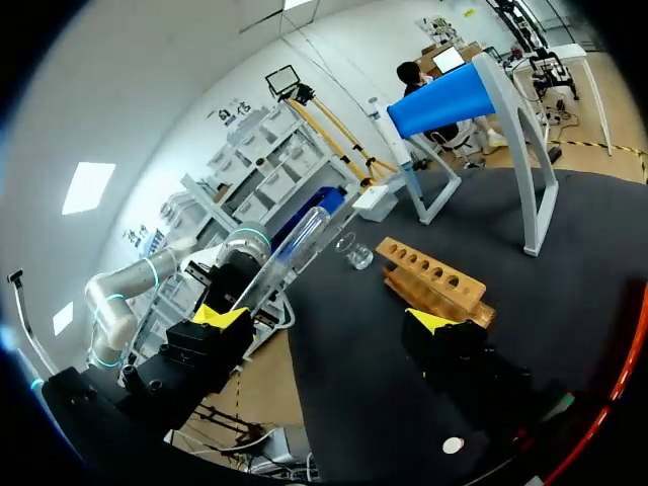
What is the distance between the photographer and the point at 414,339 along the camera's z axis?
0.10 m

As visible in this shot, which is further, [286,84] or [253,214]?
[253,214]

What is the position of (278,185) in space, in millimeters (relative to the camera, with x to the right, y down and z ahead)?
(-425, -436, 1775)

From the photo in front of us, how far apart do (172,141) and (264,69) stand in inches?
56.48

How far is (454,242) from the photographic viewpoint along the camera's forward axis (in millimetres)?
369

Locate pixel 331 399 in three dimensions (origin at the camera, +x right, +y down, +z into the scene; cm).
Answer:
(0.6, 29.5, 30.3)

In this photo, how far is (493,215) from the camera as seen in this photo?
1.054 feet

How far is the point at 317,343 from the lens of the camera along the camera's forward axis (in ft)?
1.51

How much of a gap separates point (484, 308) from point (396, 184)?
0.55 metres

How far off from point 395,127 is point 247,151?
1.73m

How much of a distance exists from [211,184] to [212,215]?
0.61m

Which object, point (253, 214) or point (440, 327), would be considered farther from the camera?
point (253, 214)

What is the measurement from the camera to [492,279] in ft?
0.82

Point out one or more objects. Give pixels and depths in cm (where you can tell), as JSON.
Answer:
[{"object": "rack", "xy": [435, 281], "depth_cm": 24.4}, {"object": "small beaker", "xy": [354, 251]}, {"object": "test tube", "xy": [299, 248]}]

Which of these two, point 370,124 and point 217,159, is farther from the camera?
point 370,124

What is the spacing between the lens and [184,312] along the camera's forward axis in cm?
187.2

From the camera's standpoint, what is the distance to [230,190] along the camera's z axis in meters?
1.74

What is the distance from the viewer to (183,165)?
79.01 inches
